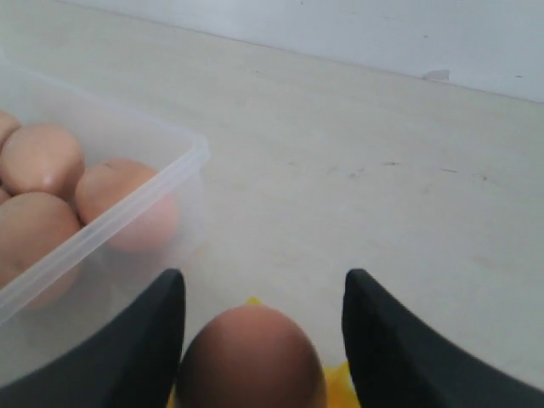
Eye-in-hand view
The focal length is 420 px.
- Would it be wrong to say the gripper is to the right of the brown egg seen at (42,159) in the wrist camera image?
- No
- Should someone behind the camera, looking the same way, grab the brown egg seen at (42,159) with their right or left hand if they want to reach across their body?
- Right
